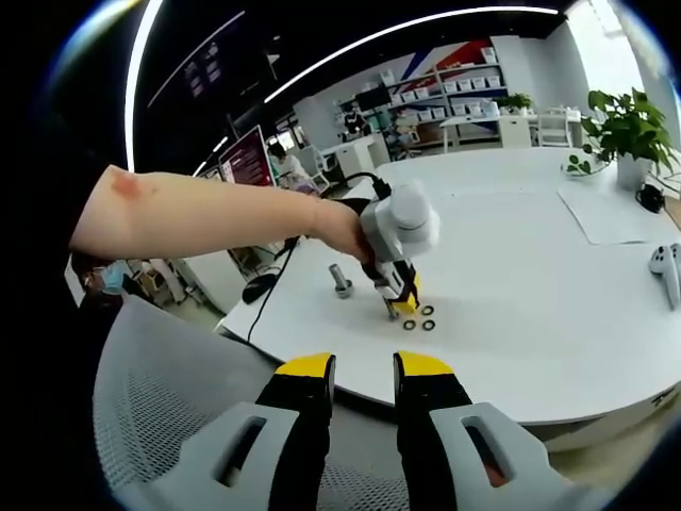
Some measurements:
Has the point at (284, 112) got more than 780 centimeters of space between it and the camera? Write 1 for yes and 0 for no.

0

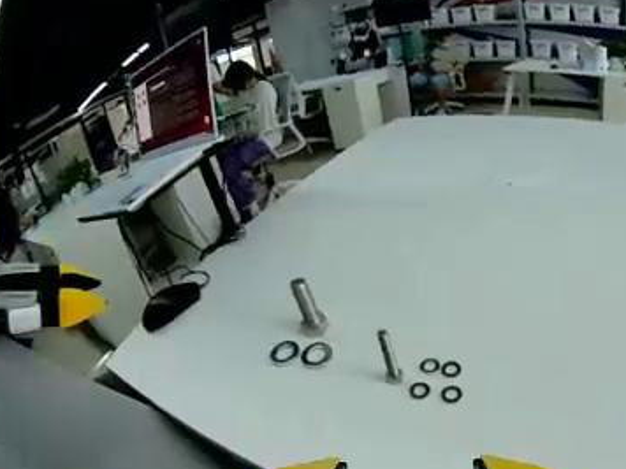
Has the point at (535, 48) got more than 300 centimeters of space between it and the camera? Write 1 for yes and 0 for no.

1

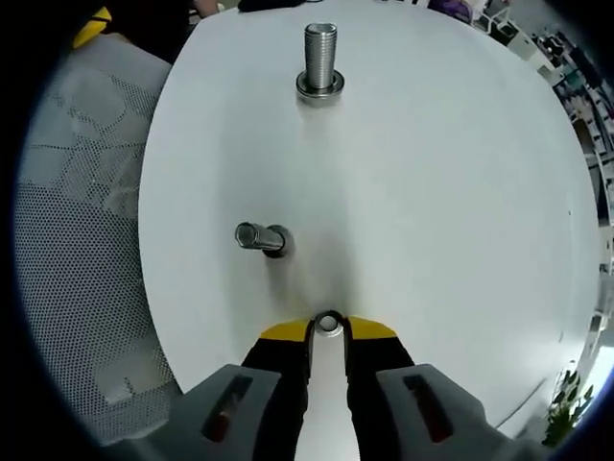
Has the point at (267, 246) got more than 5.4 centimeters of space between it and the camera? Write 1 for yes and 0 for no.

1

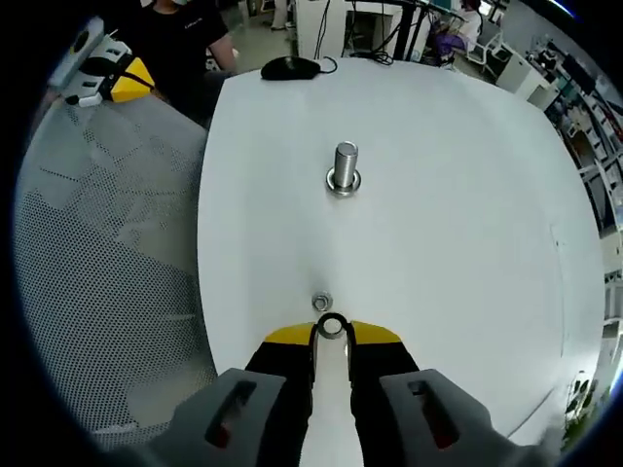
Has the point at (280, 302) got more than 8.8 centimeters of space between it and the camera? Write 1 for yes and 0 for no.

1

